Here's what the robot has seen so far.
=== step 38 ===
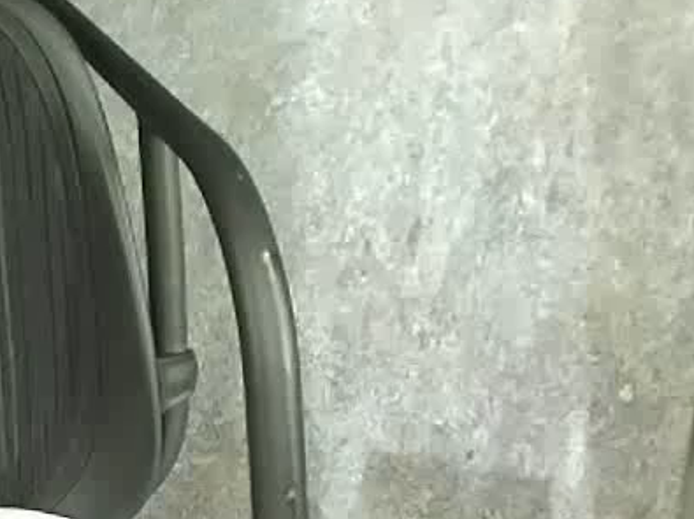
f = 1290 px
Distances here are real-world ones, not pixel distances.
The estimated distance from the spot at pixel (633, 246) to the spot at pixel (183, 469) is 2.0 feet.
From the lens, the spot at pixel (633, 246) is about 5.3 feet away.
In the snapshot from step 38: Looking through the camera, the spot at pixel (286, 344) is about 2.3 feet away.
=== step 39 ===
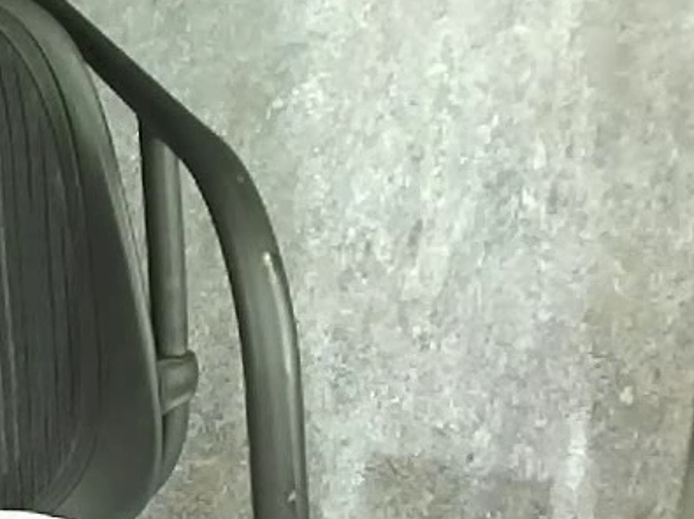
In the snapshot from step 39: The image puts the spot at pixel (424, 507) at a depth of 5.1 feet.
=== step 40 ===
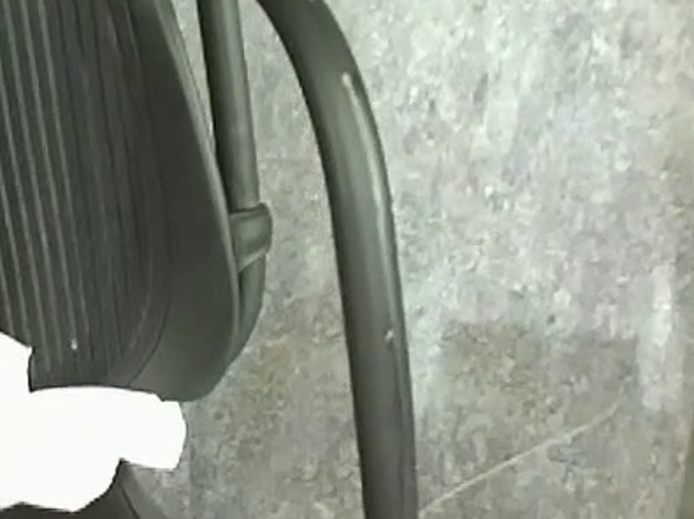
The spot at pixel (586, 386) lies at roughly 5.2 feet from the camera.
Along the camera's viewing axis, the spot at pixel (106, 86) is 2.6 feet out.
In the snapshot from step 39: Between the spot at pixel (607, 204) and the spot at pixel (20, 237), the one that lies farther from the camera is the spot at pixel (607, 204).
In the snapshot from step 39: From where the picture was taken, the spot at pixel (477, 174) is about 4.9 feet away.
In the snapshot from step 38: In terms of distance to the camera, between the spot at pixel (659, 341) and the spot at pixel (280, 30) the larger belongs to the spot at pixel (659, 341).
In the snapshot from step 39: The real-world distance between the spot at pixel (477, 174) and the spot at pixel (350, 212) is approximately 0.5 feet.
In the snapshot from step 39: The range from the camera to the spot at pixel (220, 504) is 4.7 feet.
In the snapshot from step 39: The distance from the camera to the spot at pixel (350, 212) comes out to 4.7 feet.
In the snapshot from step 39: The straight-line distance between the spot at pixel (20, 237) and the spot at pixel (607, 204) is 3.0 feet.
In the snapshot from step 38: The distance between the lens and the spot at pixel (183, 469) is 4.6 feet.
